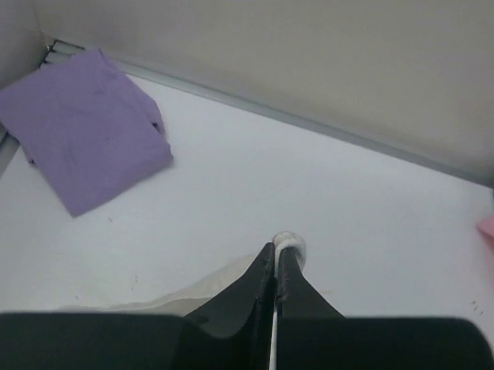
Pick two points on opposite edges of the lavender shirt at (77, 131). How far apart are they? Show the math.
Physical size ≈ 19.8 cm
Edges: (28, 160), (144, 93)
Apparent size = √((144 - 28)² + (160 - 93)²) = 134 px
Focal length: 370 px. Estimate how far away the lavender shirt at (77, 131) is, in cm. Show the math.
Distance = focal length × physical size / apparent size = 370 × 19.8 / 134 = 54.7 cm
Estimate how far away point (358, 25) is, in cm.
57.1
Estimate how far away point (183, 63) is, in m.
0.671
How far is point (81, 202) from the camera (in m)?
0.517
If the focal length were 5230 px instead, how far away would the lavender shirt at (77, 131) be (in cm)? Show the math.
Distance = focal length × physical size / apparent size = 5230 × 19.8 / 134 = 772.8 cm
